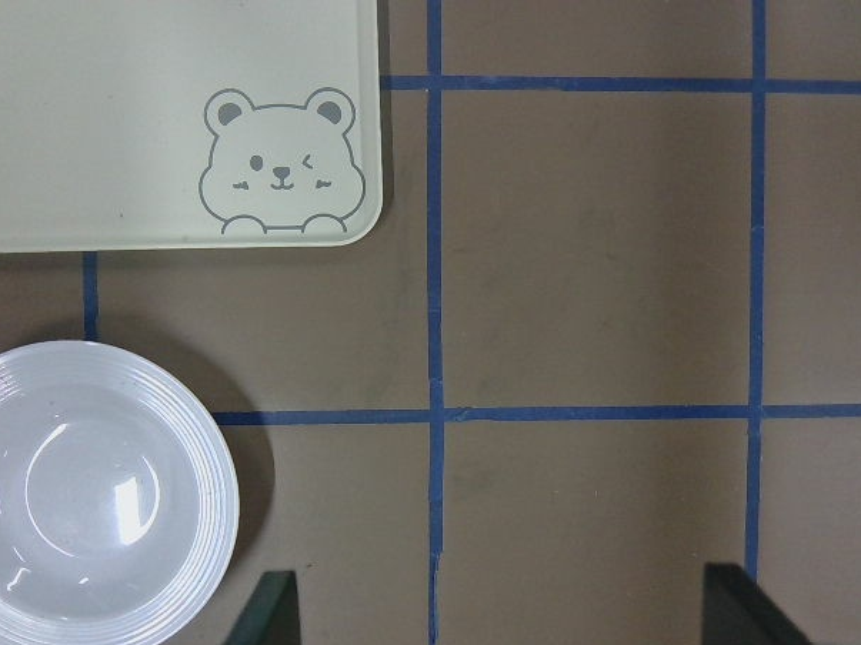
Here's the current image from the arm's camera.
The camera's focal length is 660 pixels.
Q1. Give the horizontal offset in the image from the fingertips to the plate seen at column 112, row 485.
A: 251mm to the left
B: 251mm to the right
A1. A

Q2. depth of the tray seen at column 189, row 122
A: 1183mm
B: 741mm
C: 464mm
A2. C

Q3. Depth estimate for the plate seen at column 112, row 485, please.
A: 239mm
B: 170mm
C: 472mm
D: 336mm
A3. C

Q4. left/right + up/down from the gripper axis to the tray seen at column 189, row 122
A: 193mm to the left, 177mm up
B: 193mm to the left, 177mm down
C: 193mm to the right, 177mm down
D: 193mm to the right, 177mm up
A4. A

